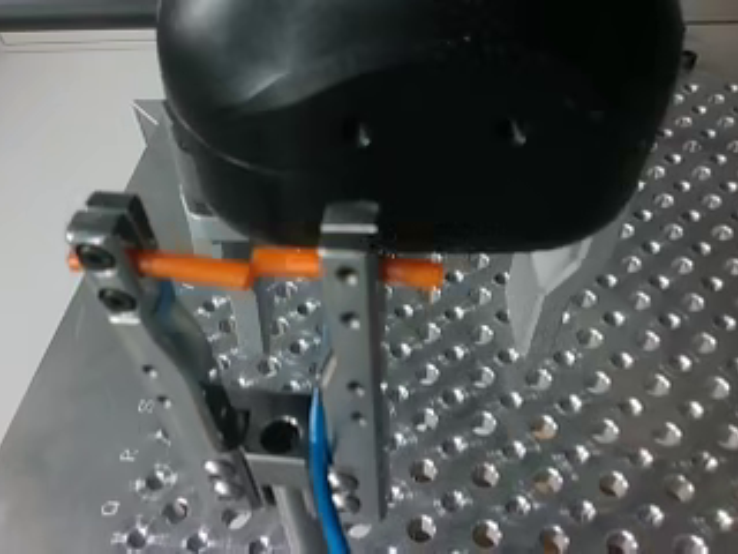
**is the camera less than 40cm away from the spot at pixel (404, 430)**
Yes.

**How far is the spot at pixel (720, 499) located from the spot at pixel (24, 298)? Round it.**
129cm.

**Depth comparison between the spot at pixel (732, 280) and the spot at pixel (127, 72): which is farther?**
The spot at pixel (127, 72).

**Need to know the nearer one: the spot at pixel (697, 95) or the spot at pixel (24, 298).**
The spot at pixel (697, 95).

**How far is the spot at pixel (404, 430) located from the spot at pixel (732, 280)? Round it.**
14cm.

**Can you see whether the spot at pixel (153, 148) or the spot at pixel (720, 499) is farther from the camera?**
The spot at pixel (153, 148).

